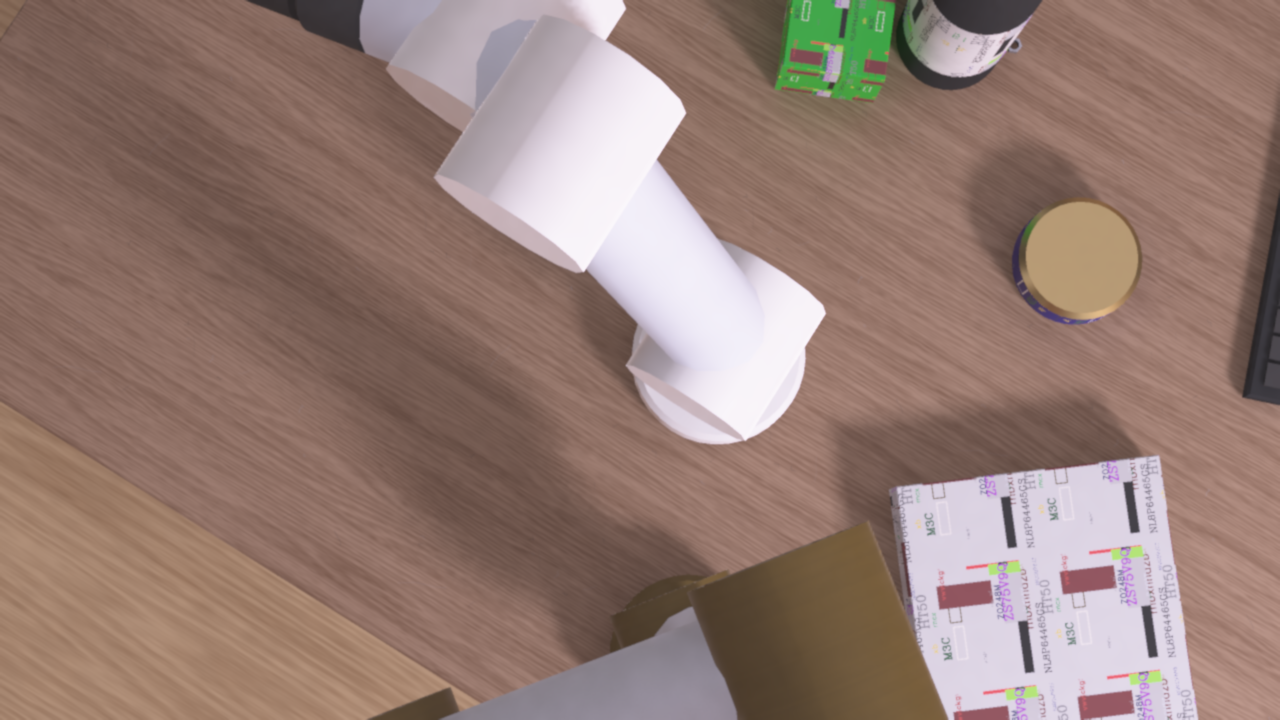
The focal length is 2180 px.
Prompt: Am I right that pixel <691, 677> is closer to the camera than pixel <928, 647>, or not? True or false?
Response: true

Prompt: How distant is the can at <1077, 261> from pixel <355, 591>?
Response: I'd say 0.5 m.

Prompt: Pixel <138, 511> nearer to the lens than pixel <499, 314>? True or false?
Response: false

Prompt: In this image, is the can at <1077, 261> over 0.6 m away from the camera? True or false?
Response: true

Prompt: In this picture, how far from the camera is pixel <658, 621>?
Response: I'd say 1.3 m.

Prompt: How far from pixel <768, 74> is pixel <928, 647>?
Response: 0.4 m or so.

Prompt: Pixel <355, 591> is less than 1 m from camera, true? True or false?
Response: false

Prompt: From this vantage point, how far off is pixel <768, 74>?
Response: Somewhere near 1.5 m.

